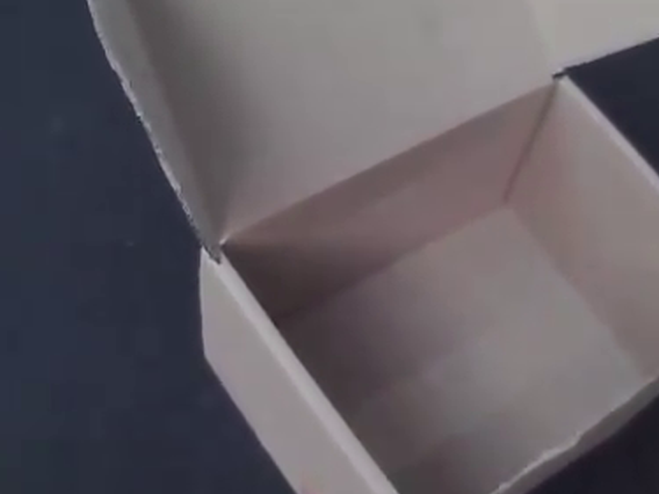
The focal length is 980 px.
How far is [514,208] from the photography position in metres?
0.468

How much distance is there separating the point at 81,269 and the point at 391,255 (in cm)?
14.0

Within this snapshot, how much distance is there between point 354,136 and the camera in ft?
1.164

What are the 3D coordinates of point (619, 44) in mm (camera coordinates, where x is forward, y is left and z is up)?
(374, -118, 83)

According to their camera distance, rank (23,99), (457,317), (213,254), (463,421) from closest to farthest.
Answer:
1. (213,254)
2. (463,421)
3. (457,317)
4. (23,99)

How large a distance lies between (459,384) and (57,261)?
0.617 feet

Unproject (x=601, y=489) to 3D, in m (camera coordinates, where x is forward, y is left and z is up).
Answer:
(0.399, -0.119, -0.106)

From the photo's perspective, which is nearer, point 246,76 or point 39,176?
point 246,76

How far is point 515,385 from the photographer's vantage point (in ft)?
1.373

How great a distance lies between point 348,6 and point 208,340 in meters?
0.145

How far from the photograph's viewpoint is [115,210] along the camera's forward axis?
1.460ft

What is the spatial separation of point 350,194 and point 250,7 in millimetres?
81

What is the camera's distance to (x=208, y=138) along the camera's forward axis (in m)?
0.328

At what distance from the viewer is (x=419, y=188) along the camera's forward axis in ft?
1.314

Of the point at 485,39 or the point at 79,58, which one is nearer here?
the point at 485,39

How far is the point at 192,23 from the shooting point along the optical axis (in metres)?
0.322

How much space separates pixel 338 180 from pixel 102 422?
14.2 centimetres

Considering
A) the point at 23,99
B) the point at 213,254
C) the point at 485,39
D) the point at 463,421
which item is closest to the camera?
the point at 213,254

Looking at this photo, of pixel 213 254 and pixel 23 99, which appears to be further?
pixel 23 99

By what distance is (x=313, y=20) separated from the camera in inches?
13.51

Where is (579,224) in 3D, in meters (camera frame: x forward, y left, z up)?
(0.430, -0.113, 0.011)

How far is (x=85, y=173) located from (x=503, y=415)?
0.739 feet

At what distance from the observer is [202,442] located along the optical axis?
0.390 m
